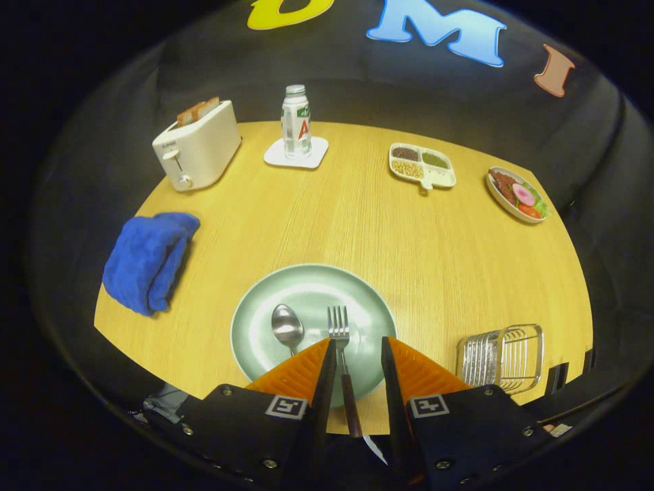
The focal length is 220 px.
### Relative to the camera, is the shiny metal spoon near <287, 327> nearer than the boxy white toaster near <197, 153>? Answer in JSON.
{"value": true}

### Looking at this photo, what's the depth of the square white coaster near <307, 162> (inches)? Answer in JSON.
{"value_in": 17.3}

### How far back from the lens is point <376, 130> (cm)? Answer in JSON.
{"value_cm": 55.8}

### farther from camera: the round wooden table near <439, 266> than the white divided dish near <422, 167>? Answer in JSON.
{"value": false}

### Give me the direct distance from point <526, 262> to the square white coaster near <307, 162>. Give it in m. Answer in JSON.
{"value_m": 0.526}

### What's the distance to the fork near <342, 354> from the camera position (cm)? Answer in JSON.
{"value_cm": 23.2}

